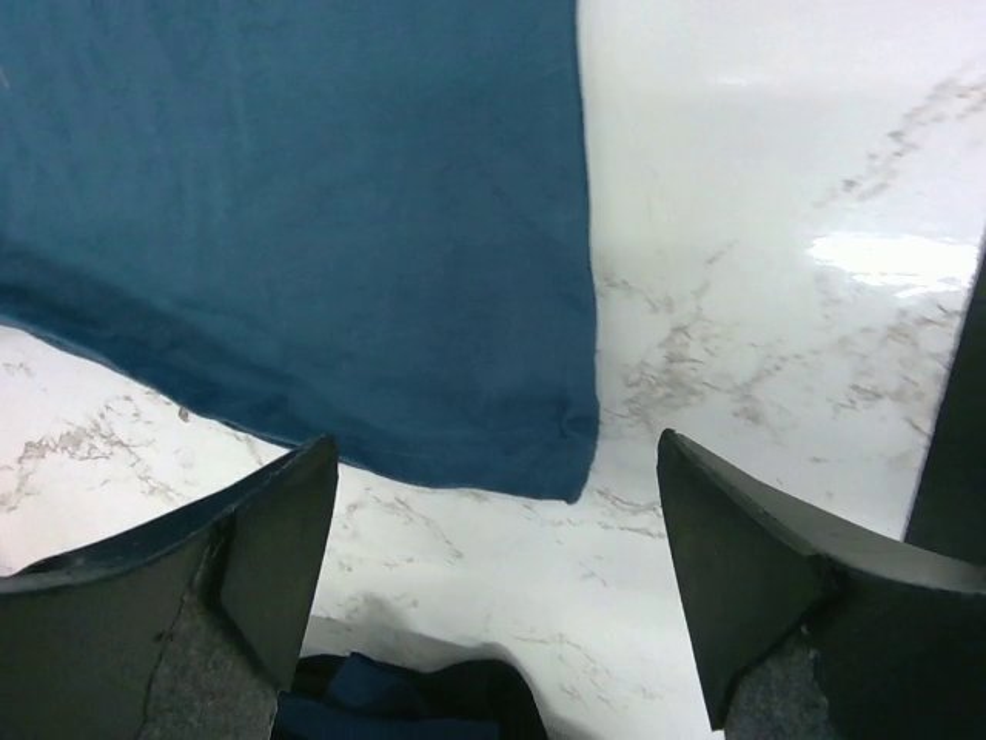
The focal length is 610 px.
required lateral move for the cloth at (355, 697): left
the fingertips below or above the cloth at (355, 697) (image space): above
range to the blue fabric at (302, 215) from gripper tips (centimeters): 11.7
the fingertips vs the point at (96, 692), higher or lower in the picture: higher
